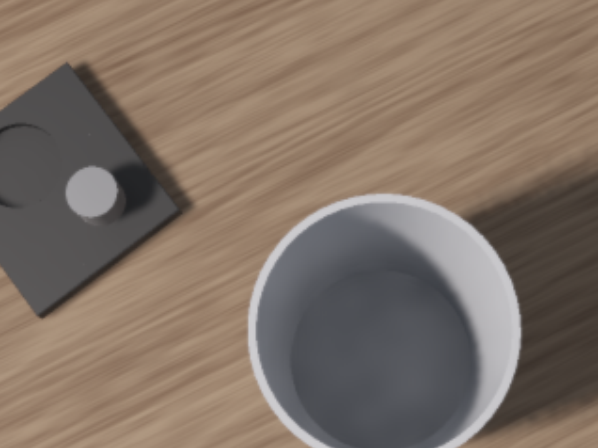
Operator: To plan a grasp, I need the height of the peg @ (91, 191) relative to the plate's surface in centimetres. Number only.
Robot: 1.9
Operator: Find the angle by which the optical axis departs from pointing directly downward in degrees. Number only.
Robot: 10
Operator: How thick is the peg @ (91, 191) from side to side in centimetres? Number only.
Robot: 1.9
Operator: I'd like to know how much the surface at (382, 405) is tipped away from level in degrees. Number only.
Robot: 0
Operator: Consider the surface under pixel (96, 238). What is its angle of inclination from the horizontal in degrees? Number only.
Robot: 0
